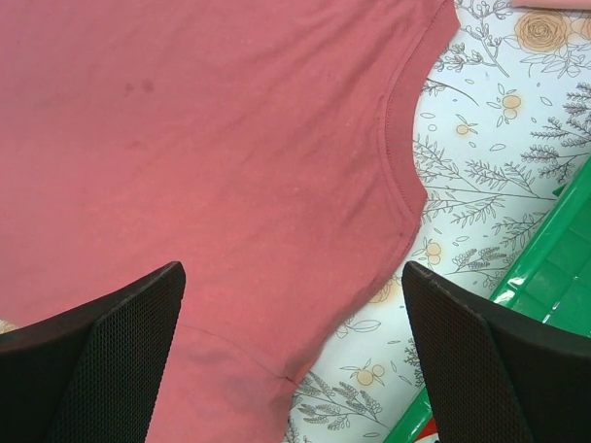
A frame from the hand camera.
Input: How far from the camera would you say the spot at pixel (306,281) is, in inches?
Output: Around 11.7 in
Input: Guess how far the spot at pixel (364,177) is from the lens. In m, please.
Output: Around 0.305 m
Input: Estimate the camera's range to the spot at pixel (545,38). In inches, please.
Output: Around 11.7 in
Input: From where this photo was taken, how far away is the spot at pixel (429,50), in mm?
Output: Around 315 mm
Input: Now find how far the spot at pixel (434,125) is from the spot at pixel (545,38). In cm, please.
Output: Around 11.0 cm
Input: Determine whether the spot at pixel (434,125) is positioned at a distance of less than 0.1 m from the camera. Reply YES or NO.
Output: NO
